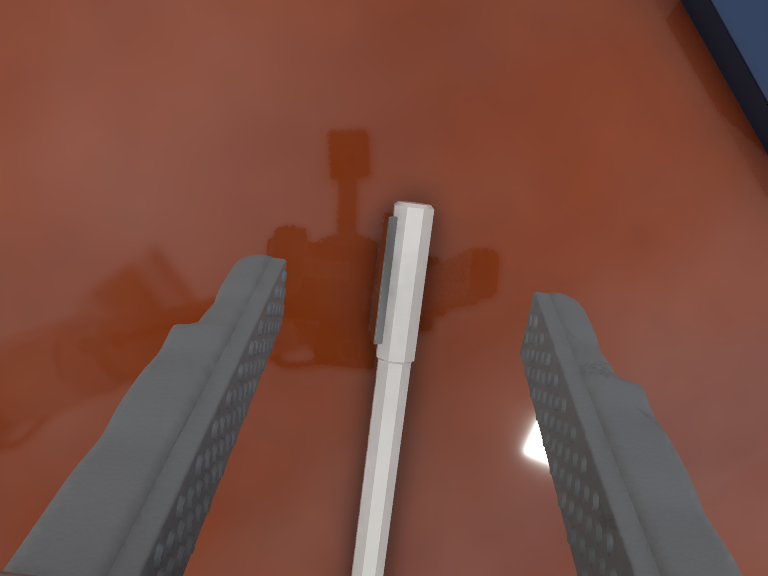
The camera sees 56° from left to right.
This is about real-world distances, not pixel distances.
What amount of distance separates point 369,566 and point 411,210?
105 mm

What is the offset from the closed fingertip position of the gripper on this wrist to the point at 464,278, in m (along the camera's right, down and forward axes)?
(0.018, -0.007, 0.039)

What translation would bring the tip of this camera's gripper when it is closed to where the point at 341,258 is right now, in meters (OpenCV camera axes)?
(-0.017, -0.013, 0.037)

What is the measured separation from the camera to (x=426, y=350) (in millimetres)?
210

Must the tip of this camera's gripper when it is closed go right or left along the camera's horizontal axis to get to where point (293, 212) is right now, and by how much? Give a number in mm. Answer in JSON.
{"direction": "left", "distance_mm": 31}

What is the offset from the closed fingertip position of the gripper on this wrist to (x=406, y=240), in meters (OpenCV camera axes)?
(0.001, -0.017, 0.026)

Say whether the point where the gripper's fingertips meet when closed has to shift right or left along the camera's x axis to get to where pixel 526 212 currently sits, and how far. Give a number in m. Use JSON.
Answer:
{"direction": "right", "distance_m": 0.036}

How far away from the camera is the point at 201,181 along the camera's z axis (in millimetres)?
199

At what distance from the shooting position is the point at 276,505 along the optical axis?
217 mm

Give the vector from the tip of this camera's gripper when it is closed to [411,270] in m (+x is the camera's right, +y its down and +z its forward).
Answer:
(0.002, -0.009, 0.028)

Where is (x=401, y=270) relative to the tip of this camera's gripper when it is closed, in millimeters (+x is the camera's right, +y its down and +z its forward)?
(0, -9, 28)

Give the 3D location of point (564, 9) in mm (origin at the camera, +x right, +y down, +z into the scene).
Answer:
(49, -76, 196)

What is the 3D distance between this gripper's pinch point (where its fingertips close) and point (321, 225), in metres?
0.05

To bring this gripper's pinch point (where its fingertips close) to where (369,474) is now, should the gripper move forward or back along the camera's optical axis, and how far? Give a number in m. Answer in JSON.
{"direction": "forward", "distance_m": 0.040}

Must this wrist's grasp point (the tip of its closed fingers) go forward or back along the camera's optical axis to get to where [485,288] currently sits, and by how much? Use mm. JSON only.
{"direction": "forward", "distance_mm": 40}

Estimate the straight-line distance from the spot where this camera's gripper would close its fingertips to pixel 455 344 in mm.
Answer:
47

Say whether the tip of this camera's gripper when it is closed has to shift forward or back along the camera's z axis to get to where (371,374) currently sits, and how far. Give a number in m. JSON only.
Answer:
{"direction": "forward", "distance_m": 0.043}

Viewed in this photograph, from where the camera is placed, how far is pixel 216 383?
11.4 cm
